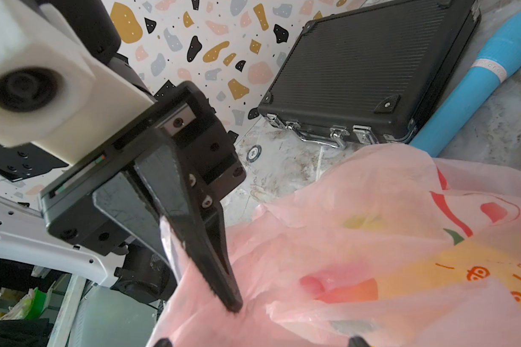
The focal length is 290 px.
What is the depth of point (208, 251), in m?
0.13
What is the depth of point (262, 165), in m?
0.57
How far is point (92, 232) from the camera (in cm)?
15.4
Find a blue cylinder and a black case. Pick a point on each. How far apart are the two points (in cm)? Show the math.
Blue cylinder: at (505, 53), depth ≈ 30.8 cm
Black case: at (364, 74), depth ≈ 40.2 cm
Offset in the image plane ≈ 12.0 cm
Depth offset = 40.2 − 30.8 = 9.4 cm
Total distance = √(offset in the image plane² + depth offset²) = √(12.0² + 9.4²) = 15.2 cm
